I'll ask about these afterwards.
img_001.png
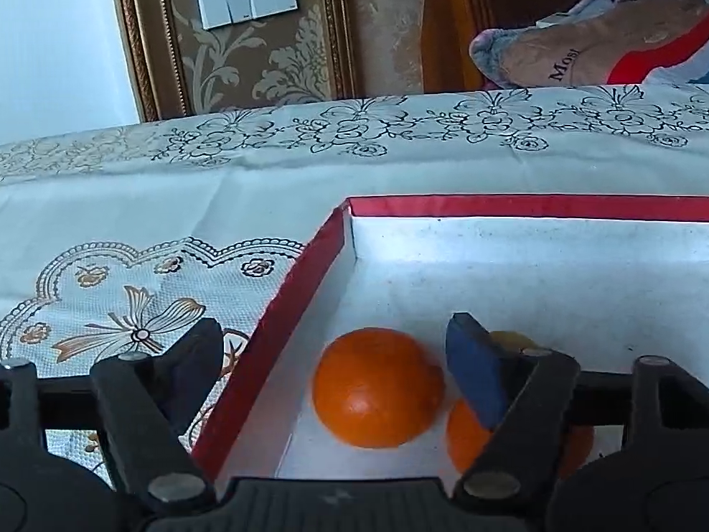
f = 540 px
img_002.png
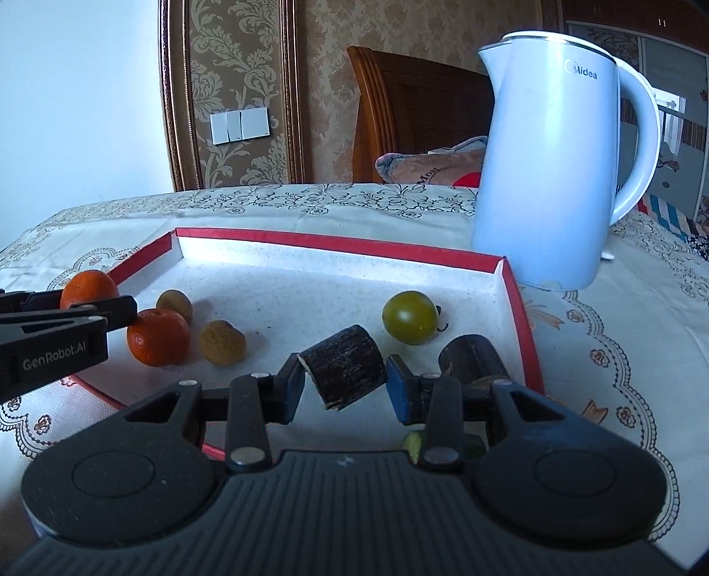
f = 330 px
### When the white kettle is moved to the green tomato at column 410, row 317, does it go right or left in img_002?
left

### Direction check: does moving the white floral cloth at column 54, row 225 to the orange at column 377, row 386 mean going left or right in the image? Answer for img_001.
right

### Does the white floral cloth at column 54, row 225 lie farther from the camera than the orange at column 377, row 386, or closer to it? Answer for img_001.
farther

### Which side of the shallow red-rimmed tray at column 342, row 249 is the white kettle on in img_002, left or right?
right

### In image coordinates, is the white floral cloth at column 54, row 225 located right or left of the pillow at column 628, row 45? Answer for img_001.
left

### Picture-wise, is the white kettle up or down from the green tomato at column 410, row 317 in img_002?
up

